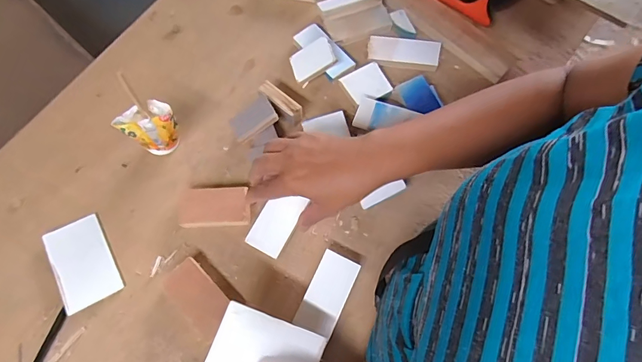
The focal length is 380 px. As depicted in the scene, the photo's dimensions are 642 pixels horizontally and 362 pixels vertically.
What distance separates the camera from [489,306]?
0.234m

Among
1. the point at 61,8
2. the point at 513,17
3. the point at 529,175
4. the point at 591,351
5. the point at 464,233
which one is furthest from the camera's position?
the point at 61,8

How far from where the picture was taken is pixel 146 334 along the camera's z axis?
0.419m

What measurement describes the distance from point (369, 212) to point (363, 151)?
4.25 inches

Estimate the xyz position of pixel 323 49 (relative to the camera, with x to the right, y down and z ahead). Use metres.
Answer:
(0.003, -0.169, 0.495)

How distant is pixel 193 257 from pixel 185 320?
0.232 feet

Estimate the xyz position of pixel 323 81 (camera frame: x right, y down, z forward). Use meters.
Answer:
(0.002, -0.134, 0.518)

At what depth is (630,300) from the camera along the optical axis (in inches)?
6.90

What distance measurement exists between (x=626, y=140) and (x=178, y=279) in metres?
0.410

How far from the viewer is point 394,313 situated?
0.354m

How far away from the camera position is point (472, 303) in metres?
0.246

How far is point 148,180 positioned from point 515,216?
0.414 metres

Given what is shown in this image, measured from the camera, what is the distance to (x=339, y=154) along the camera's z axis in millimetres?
381

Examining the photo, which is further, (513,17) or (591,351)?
(513,17)

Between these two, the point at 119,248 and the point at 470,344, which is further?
the point at 119,248

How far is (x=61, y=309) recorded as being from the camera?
42.4cm

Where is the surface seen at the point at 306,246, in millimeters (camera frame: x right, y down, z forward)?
(-18, 78, 452)

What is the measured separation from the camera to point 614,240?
0.628 ft

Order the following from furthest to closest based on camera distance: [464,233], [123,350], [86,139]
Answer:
[86,139], [123,350], [464,233]

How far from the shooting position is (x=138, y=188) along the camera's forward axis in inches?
18.71

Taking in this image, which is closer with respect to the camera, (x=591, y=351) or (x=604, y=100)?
(x=591, y=351)

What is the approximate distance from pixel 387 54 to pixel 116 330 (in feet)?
1.574

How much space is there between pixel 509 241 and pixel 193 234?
0.349 m
